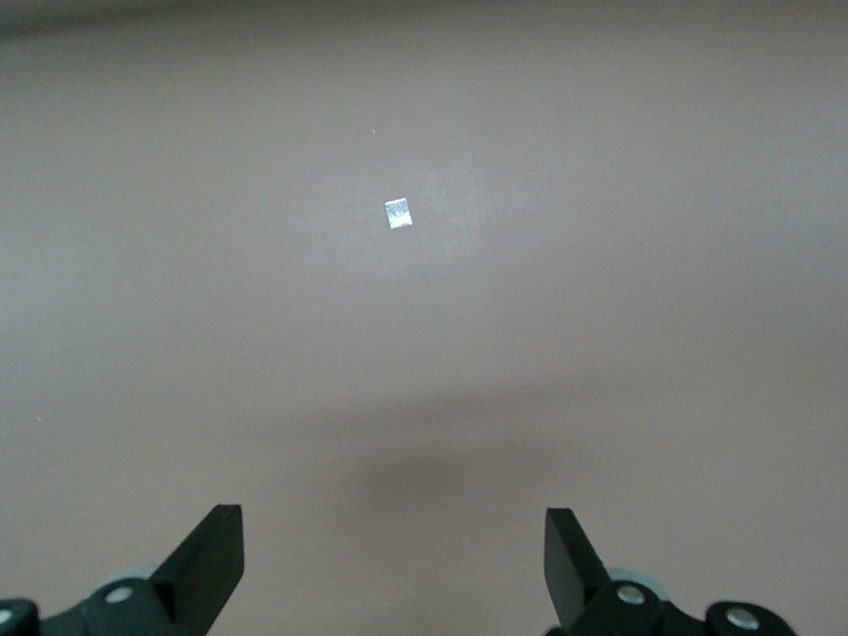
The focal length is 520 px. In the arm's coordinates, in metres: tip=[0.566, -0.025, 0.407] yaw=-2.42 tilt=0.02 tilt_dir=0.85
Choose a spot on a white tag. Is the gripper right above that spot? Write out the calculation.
White tag: at (398, 212)
Where the gripper would land: (428, 345)
Offset right in the picture ~ -0.030 m
Offset up in the picture ~ 0.148 m
Picture right, in the arm's axes = (cos(yaw), sin(yaw)) = (cos(-2.42), sin(-2.42)) = (-0.751, -0.661)
Picture up, in the arm's axes = (-sin(yaw), cos(yaw)) = (0.661, -0.751)
Move = offset right * picture right + offset up * picture up = -0.030 * (-0.751, -0.661) + 0.148 * (0.661, -0.751) = (0.120, -0.091) m
Target = tip + move = (0.566, -0.025) + (0.120, -0.091) = (0.686, -0.116) m
Length of the move = sqrt(0.120**2 + (-0.091)**2) = 0.151 m
Lined up (within 0.02 m)? 0.151 >= 0.02, so no
